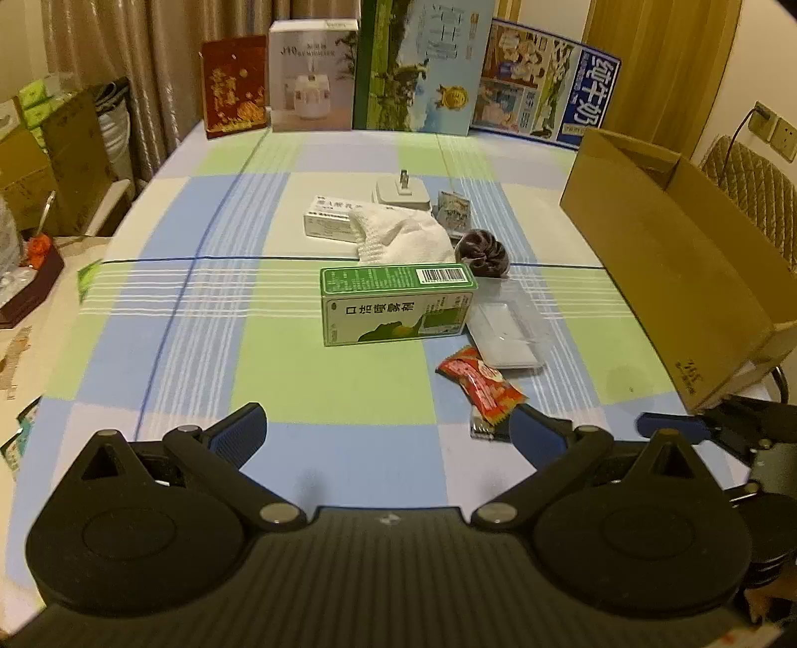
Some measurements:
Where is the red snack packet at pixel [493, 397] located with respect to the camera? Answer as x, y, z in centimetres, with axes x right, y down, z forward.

(7.4, 5.7, 25.4)

